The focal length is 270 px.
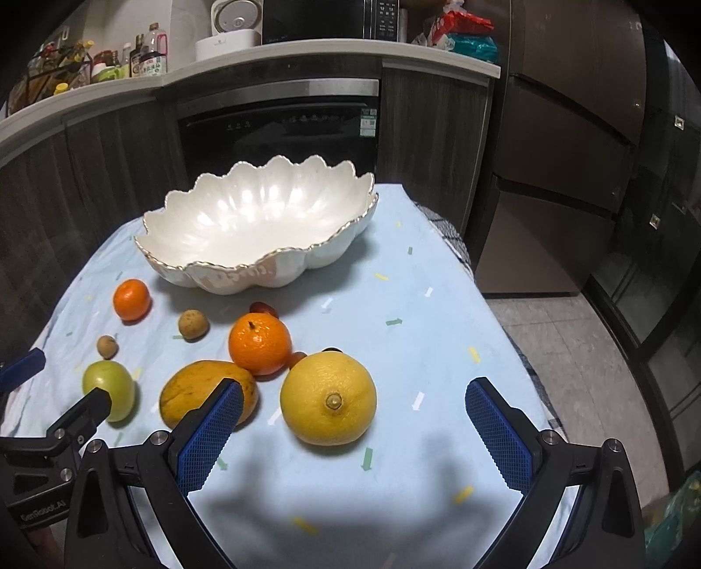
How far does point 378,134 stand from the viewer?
0.66m

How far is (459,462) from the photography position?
0.451ft

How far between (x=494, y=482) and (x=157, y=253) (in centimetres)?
36.2

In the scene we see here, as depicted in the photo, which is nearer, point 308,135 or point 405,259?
point 405,259

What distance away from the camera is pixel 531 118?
1.659 ft

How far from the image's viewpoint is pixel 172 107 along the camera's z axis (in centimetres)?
50.1

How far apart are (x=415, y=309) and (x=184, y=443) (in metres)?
0.21

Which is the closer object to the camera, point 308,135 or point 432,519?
point 432,519

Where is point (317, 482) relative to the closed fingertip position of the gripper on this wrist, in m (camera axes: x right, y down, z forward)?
(-0.023, 0.071, 0.002)

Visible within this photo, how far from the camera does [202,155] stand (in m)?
0.64

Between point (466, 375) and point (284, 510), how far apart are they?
15.6cm

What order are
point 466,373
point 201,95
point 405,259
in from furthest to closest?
point 201,95
point 405,259
point 466,373

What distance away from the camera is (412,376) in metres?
0.19

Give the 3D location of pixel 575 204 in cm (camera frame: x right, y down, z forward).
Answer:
(78.7, -34.4, 67.2)

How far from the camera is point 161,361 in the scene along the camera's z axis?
0.19 metres

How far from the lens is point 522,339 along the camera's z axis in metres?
0.83

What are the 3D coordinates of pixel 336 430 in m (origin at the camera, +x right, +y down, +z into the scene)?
(-0.008, 0.062, 0.118)

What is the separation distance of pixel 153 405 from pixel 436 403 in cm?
21.4

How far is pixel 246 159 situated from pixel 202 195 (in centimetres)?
43.8

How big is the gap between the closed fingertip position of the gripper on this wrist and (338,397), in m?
0.02

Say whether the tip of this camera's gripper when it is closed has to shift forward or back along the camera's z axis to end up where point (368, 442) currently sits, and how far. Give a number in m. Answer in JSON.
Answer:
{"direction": "forward", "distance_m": 0.023}

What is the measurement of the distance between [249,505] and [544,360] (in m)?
0.99

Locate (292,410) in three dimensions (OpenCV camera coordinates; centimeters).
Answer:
(-3.0, 5.5, 12.3)

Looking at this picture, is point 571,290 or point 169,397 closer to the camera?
point 169,397

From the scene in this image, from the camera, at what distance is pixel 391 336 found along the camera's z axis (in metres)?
0.21

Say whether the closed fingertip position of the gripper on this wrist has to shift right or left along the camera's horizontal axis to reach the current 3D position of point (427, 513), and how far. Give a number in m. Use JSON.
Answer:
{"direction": "right", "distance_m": 0.041}

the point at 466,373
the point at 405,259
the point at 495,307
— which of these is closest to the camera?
the point at 466,373
